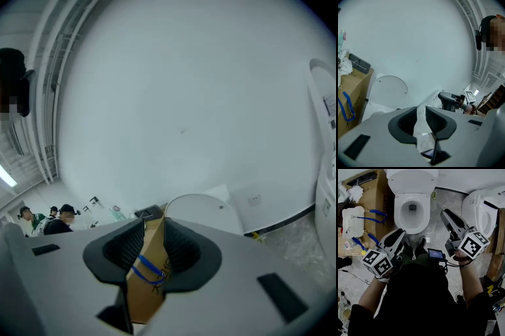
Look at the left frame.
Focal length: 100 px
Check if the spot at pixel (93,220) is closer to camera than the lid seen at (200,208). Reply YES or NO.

NO.

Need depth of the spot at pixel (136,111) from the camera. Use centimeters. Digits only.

57.7

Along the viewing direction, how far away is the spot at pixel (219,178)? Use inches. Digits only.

23.1

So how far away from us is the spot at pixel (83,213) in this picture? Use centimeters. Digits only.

227.9

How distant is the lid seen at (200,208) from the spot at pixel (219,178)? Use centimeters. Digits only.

25.2

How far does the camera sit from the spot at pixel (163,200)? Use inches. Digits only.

32.7

